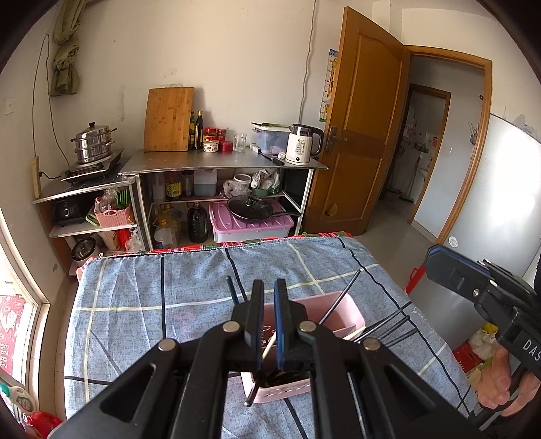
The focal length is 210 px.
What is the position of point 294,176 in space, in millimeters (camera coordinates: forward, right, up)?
(1489, 199, 411)

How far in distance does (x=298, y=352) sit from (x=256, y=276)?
381mm

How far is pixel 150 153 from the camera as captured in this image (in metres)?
1.093

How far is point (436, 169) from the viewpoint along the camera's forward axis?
1.923m

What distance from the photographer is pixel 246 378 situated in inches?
9.77

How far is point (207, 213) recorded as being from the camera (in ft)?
4.884

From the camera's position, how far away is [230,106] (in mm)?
1211

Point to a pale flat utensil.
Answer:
(269, 348)

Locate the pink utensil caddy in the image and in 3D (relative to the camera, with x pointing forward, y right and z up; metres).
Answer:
(323,306), at (0.259, 0.074, -0.099)

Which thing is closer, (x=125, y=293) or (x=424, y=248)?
(x=125, y=293)

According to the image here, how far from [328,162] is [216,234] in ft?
2.930

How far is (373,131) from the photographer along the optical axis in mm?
1306

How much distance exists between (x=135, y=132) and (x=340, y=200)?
1.616m

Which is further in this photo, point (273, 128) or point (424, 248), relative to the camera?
point (424, 248)

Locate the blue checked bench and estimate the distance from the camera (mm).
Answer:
(142, 304), 332 mm

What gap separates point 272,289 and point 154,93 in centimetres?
134.2

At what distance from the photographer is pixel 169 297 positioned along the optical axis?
358mm

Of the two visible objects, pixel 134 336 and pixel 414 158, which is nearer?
pixel 134 336

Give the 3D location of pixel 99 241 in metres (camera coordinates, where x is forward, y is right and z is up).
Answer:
(1.093, -1.163, -0.062)

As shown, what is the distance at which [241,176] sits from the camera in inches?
59.49
